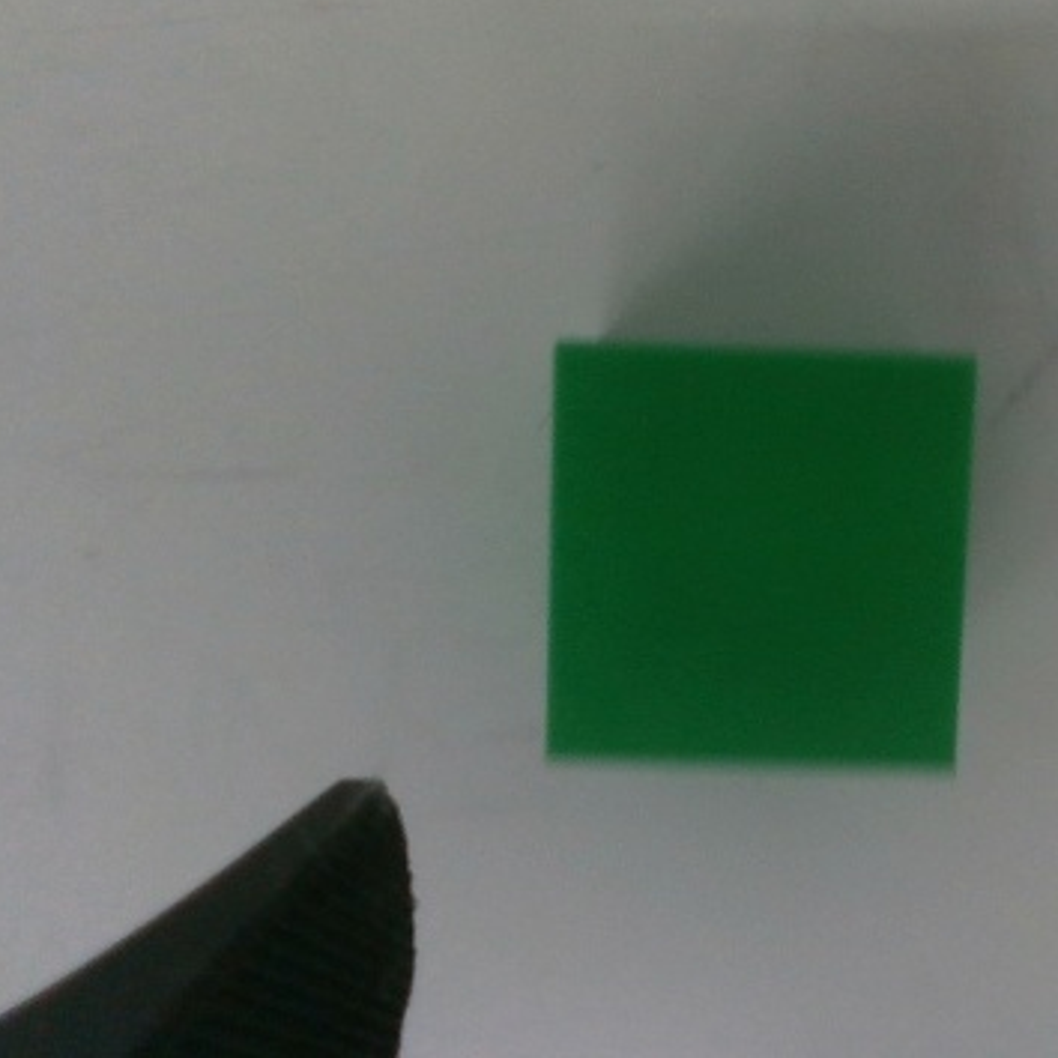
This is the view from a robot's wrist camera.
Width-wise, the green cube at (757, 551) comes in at 4.8 cm.
